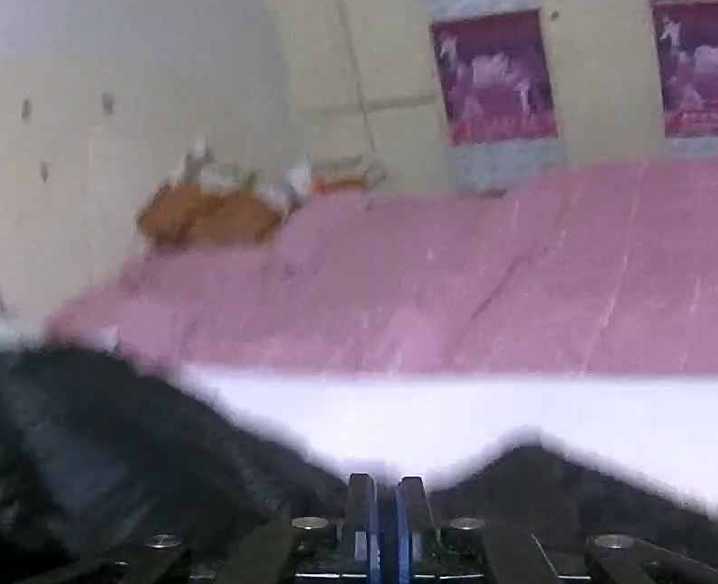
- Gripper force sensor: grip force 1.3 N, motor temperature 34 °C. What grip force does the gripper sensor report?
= It reports 1.3 N.
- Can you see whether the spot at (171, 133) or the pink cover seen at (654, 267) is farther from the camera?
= spot at (171, 133)
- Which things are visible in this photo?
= The photo shows a pink-covered surface, a brown item, some blurry clutter, posters on a wall, dark material and a gripper.
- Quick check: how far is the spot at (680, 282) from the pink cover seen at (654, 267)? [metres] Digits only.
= 0.07
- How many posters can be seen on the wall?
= Two posters can be seen on the wall.
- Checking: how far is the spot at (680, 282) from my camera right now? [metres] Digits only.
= 1.00
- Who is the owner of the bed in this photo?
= The photo cannot show that.
